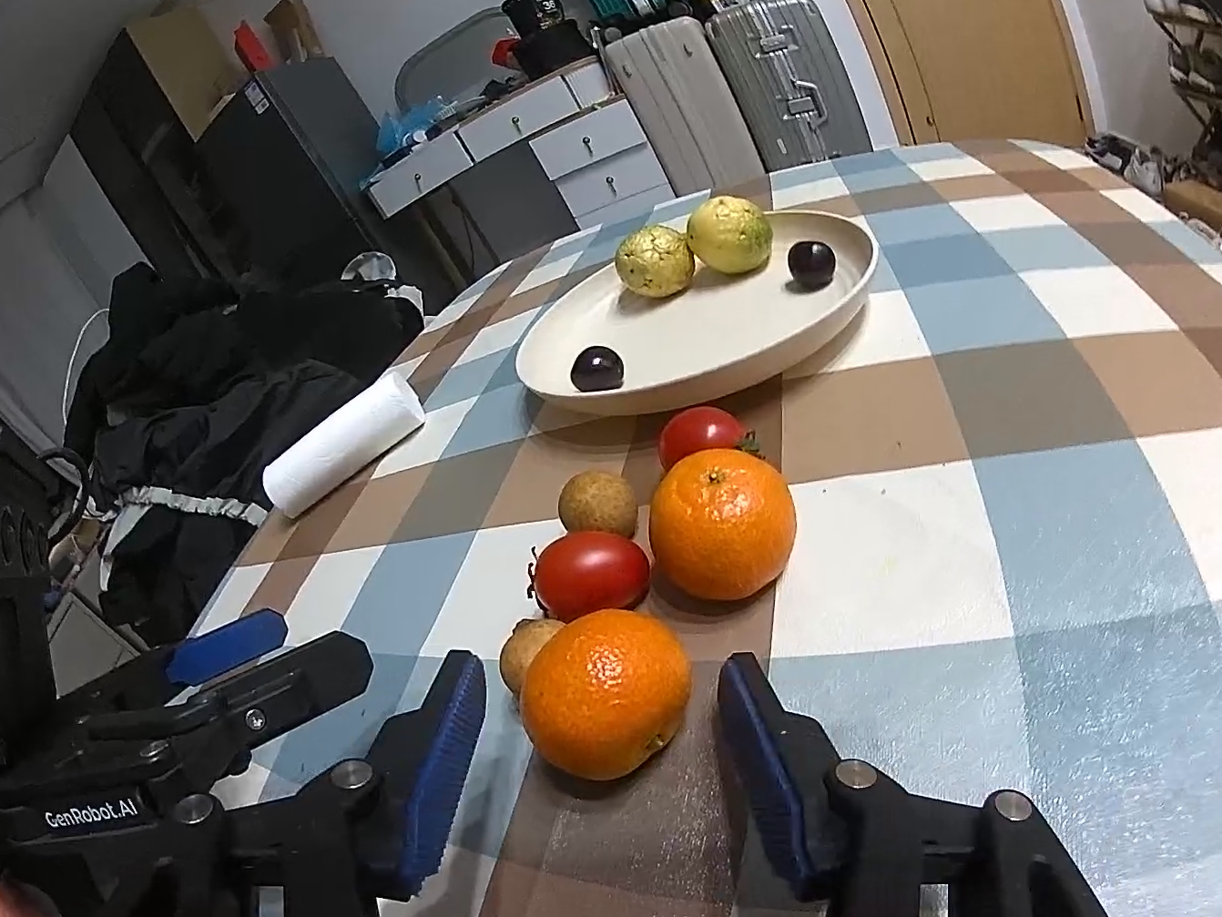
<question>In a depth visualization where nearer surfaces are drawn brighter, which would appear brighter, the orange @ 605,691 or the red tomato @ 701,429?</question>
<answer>the orange</answer>
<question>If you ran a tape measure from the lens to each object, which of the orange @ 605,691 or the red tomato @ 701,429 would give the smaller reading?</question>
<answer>the orange</answer>
